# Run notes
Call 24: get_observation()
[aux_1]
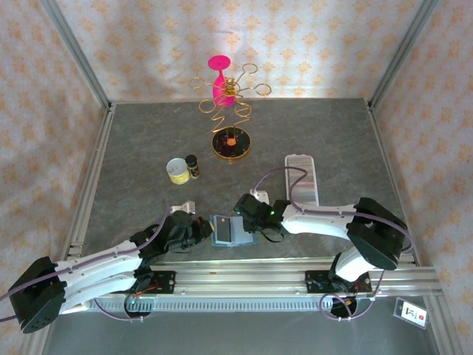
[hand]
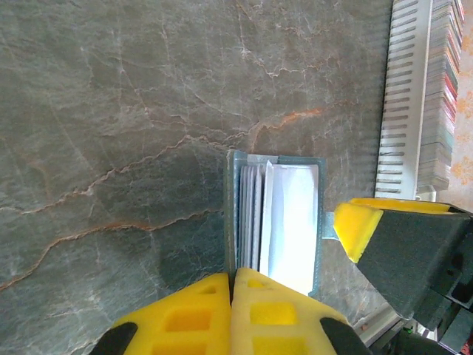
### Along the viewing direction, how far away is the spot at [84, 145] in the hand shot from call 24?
Approx. 10.2cm

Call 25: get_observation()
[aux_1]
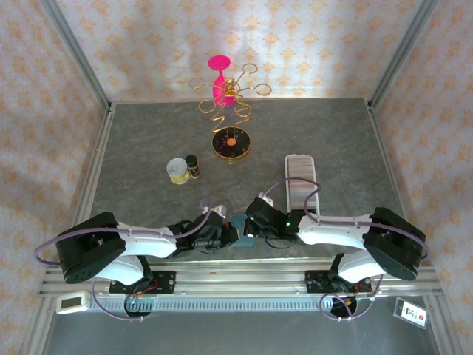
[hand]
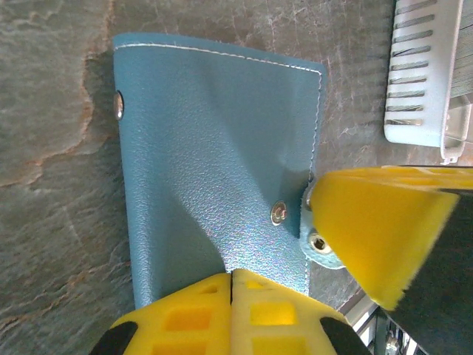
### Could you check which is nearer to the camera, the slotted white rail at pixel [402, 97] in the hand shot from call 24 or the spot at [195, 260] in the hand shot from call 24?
The spot at [195, 260] in the hand shot from call 24

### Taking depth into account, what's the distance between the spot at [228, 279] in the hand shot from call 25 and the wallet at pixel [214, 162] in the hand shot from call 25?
Approx. 3.4cm

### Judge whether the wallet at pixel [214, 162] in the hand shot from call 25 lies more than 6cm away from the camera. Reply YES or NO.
YES

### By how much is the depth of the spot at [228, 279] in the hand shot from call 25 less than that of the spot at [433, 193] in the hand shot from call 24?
19.8cm

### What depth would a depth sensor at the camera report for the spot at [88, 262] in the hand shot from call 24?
Approx. 10.5cm

